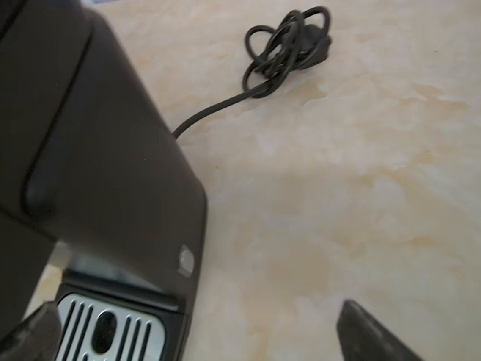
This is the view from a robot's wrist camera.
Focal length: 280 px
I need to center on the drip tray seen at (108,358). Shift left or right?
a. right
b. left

b

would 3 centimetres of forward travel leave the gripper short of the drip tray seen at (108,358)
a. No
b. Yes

b

